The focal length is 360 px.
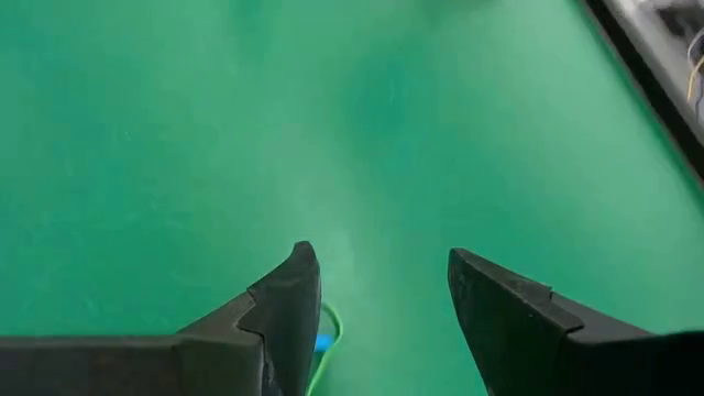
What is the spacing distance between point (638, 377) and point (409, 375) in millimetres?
172

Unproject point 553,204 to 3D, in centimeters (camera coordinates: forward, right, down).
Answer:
(28.2, 15.6, 0.4)

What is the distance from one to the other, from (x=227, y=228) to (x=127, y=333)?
0.072 metres

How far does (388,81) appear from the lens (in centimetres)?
29.4

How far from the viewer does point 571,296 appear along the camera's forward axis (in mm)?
249

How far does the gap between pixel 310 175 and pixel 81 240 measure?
0.436 feet

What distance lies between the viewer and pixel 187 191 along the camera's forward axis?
21.5cm

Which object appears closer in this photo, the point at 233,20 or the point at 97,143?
the point at 97,143

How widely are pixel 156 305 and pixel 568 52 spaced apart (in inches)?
17.16

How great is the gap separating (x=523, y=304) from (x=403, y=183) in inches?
7.35

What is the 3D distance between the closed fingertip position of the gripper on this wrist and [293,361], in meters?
0.043

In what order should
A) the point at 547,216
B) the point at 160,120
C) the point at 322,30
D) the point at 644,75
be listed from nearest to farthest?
the point at 160,120
the point at 547,216
the point at 322,30
the point at 644,75

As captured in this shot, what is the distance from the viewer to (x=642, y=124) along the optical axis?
1.165 feet

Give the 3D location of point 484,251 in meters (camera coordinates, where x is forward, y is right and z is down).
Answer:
(0.247, 0.089, 0.036)

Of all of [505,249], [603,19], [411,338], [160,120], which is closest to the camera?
[411,338]

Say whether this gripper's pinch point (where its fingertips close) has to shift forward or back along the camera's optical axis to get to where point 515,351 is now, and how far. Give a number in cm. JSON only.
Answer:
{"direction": "back", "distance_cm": 3.4}

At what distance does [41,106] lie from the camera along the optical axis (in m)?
0.215

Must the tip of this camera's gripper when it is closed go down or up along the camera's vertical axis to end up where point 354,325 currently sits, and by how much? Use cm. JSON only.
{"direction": "down", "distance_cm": 5.4}

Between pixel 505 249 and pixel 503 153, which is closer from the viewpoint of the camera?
pixel 505 249

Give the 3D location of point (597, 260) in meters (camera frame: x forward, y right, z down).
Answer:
(0.269, 0.183, 0.047)

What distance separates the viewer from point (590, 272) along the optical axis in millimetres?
262

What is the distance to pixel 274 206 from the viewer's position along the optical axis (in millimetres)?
225

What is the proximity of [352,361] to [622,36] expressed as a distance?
0.448 m

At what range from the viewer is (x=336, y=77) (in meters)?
0.282

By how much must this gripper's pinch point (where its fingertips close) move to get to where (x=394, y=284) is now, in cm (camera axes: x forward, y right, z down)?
(11.2, 1.3, 3.4)

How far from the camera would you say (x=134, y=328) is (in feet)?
0.585

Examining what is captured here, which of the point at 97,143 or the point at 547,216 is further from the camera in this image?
the point at 547,216
